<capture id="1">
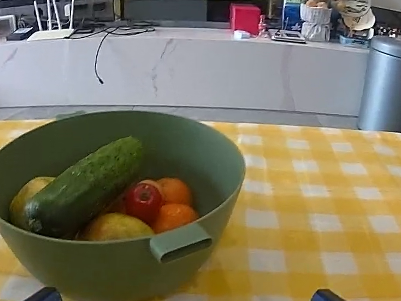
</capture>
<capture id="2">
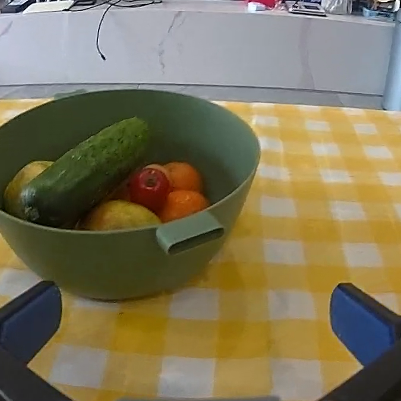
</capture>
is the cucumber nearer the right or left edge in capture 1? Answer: left
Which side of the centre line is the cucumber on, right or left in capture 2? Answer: left
